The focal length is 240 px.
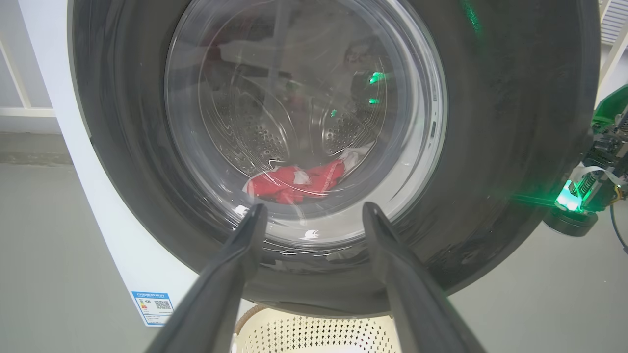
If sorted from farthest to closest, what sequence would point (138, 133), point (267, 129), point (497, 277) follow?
point (497, 277) > point (267, 129) > point (138, 133)

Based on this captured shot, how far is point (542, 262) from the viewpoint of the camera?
0.769 metres

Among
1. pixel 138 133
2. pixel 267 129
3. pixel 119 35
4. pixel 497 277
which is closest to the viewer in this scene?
pixel 119 35

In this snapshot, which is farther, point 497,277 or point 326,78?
point 497,277

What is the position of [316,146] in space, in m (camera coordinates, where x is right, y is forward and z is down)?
(0.002, 0.381, -0.067)

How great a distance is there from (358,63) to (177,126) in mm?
246

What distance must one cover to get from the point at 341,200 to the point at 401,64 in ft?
0.663

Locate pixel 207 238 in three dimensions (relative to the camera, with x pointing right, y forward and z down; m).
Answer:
(-0.151, 0.334, 0.070)

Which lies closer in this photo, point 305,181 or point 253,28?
point 253,28

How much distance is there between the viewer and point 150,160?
290 millimetres

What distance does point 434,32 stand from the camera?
24.1cm

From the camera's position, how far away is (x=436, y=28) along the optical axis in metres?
0.236

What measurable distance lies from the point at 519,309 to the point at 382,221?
2.636 ft

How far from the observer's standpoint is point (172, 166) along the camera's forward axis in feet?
1.006

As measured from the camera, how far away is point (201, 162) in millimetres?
334

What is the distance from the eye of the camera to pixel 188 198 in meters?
0.322

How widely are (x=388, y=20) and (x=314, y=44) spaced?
8.9 centimetres

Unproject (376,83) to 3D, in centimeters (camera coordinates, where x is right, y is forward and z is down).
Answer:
(8.1, 31.0, -13.9)

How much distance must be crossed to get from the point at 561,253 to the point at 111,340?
135.6 centimetres

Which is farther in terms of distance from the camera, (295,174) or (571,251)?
(571,251)

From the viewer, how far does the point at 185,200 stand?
320 millimetres

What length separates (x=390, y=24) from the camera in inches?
10.23

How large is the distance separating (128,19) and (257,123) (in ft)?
0.586
